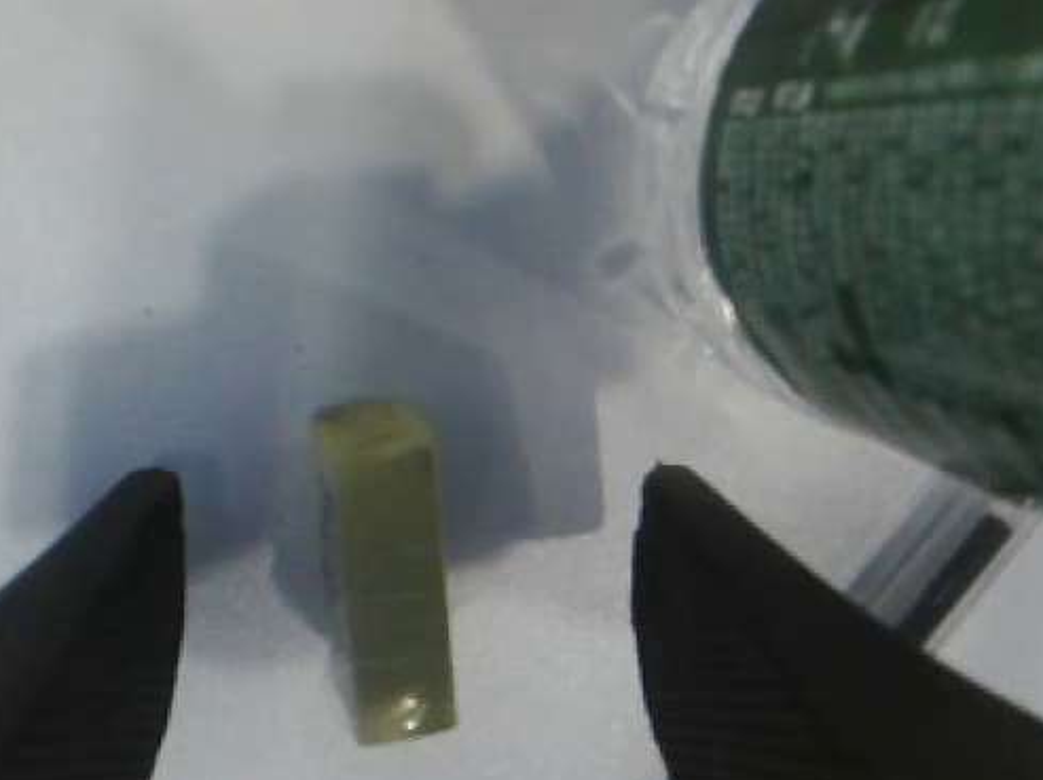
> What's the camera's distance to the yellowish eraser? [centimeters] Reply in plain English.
Roughly 11.0 cm.
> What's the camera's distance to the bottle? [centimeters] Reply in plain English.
Roughly 7.6 cm.
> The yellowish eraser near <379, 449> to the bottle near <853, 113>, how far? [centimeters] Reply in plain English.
Best guess: 5.7 cm.
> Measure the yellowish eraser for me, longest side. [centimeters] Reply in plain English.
My estimate is 3.6 cm.
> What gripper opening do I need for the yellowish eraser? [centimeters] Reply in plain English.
Looks like 1.2 cm.
